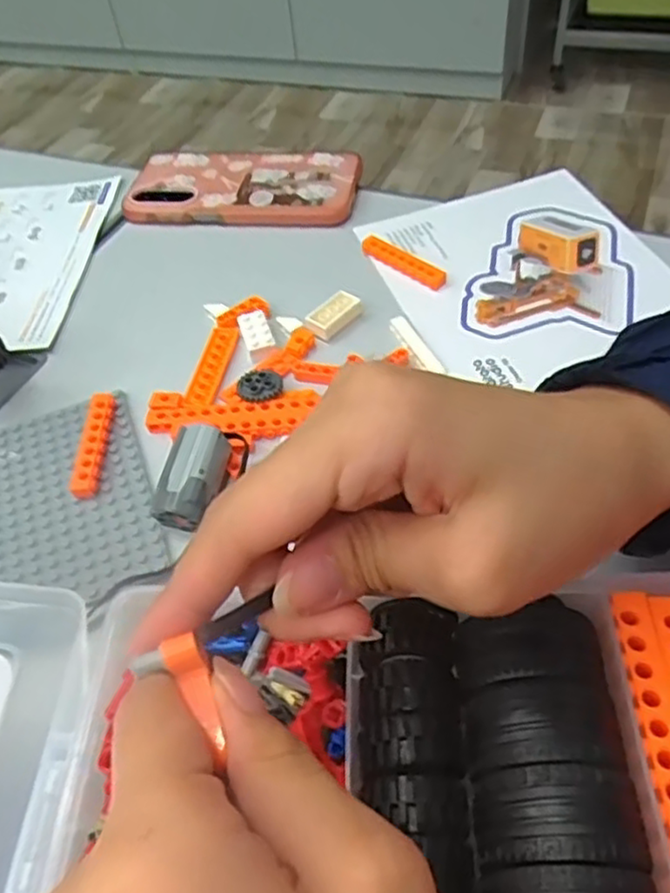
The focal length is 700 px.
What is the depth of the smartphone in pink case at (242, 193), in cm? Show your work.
Edge pixels: (128, 189), (357, 189)
Real size ≈ 17.1 cm
Size in pixels = 357 − 128 = 229 px
Distance = focal length × real size ÷ size in pixels = 700 × 17.1 ÷ 229 = 52.3 cm
